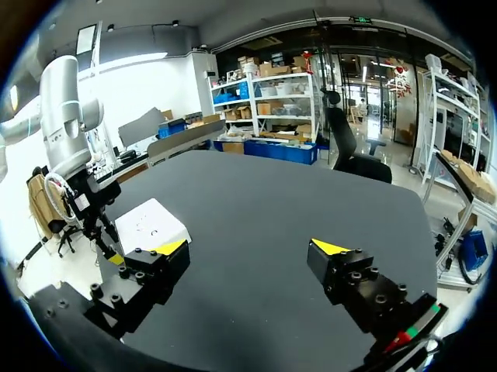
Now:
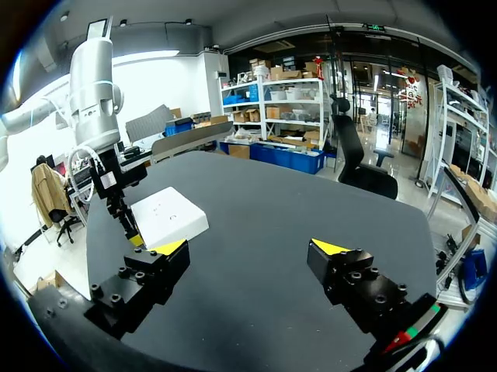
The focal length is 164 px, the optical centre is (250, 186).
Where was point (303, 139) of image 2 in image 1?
[295, 133]
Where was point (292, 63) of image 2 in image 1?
[280, 58]
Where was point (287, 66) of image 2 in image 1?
[276, 62]
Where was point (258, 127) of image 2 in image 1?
[250, 124]
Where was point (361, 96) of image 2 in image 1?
[350, 87]
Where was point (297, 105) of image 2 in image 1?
[288, 100]
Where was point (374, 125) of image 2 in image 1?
[365, 115]
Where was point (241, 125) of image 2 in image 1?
[232, 123]
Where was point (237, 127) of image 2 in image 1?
[229, 125]
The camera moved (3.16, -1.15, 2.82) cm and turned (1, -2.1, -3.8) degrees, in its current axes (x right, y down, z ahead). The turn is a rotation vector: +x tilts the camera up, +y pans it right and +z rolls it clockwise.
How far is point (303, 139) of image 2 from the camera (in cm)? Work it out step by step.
Same point in image 1: (295, 133)
Lens distortion: small
With the camera's turn undone = (295, 133) rotated by (-1, 2.1, 3.8) degrees = (305, 139)
Shift in x = 305 - 303 = 2 px, too small to triangulate
Estimated depth ≈ 271.4 cm
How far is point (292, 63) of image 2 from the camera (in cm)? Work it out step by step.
Same point in image 1: (280, 58)
Lens distortion: too large to triangulate
Estimated depth ≈ 201.9 cm
